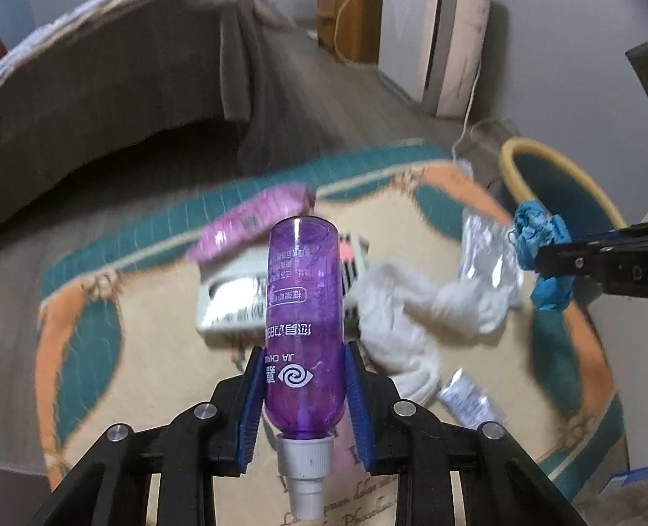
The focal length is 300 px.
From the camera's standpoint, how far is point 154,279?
0.749 ft

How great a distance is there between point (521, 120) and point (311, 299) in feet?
3.34

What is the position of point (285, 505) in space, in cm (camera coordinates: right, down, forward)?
(-2.2, 15.0, 13.9)

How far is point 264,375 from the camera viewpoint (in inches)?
4.01

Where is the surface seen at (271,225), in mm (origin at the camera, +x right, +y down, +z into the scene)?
(-40, -29, 228)

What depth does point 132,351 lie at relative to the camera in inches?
7.58

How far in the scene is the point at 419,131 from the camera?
84.1 centimetres

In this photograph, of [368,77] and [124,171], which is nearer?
[124,171]

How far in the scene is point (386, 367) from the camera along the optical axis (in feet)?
0.59

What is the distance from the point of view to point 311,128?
0.82m

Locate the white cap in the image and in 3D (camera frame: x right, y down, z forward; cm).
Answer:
[306, 462], at (-0.5, 6.8, 8.6)

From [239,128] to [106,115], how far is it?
0.33 m

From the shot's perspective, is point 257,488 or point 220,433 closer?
point 220,433

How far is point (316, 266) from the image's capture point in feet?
0.38

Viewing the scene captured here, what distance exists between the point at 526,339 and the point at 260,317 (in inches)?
8.39

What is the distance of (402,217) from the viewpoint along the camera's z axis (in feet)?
0.90

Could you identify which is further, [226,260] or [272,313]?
[226,260]

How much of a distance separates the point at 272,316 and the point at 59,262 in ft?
0.97

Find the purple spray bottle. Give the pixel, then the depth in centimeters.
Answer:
[304,319], 10.6 centimeters
